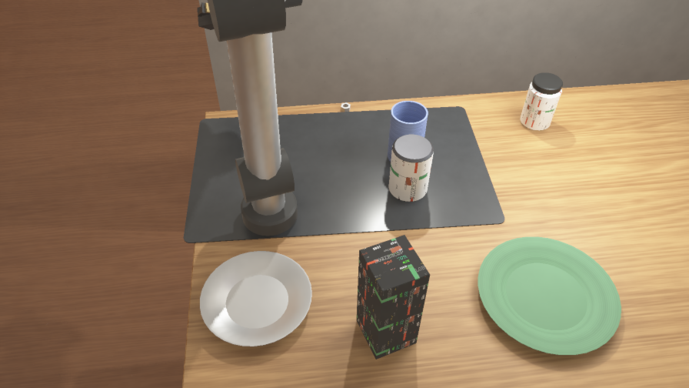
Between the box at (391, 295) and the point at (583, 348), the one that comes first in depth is the box at (391, 295).
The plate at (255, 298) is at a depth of 91.5 cm.
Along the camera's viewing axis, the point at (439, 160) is 114.2 cm out.
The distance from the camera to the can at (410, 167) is 99.4 cm.
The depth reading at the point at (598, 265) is 94.8 cm.
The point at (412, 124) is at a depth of 104.6 cm.
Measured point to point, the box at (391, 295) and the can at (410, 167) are 32.4 cm apart.
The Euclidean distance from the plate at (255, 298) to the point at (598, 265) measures 57.5 cm.
